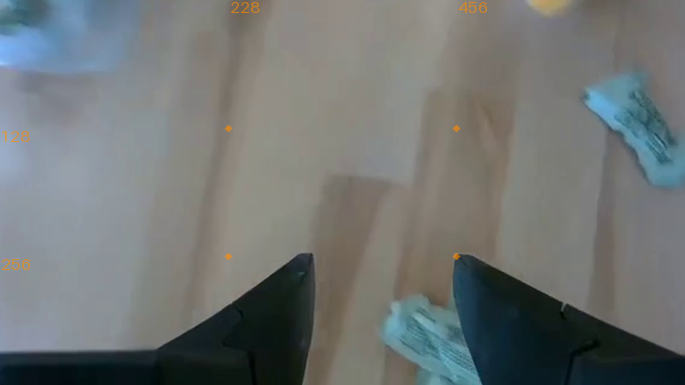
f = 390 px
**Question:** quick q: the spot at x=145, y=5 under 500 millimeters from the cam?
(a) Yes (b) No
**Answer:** (a)

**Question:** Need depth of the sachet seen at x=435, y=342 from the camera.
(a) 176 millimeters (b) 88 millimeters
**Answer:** (a)

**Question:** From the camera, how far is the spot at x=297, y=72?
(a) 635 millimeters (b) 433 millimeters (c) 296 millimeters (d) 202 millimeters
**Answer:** (d)

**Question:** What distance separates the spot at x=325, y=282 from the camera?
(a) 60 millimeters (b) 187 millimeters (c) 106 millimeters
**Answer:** (b)

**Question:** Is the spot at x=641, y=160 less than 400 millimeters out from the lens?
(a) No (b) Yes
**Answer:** (b)

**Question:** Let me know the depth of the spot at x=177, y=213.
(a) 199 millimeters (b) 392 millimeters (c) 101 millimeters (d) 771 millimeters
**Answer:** (a)

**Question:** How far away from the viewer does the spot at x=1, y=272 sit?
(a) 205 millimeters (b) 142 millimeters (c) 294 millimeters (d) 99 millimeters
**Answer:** (a)

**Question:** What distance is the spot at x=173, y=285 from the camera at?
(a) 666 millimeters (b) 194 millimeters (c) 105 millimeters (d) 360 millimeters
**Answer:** (b)

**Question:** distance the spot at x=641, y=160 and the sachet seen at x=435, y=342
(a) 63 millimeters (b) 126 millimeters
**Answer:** (b)

